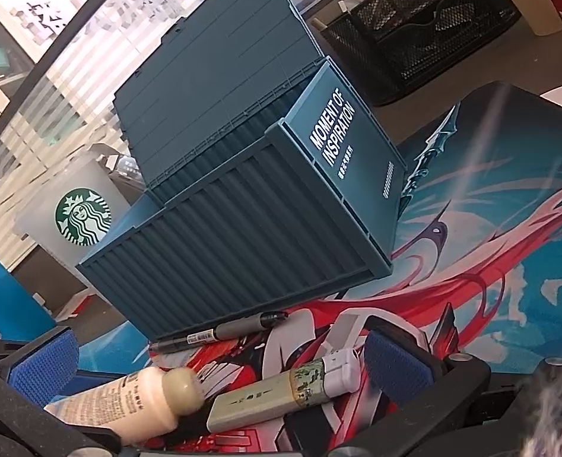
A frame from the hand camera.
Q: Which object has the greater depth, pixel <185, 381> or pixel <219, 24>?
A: Pixel <219, 24>.
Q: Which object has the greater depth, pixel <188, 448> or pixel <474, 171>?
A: Pixel <474, 171>.
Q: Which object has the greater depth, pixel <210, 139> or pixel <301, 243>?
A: Pixel <210, 139>.
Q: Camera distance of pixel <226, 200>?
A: Roughly 23.1 cm.
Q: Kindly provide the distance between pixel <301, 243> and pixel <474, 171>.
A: Roughly 11.2 cm.
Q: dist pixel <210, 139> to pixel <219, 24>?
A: Roughly 9.3 cm.
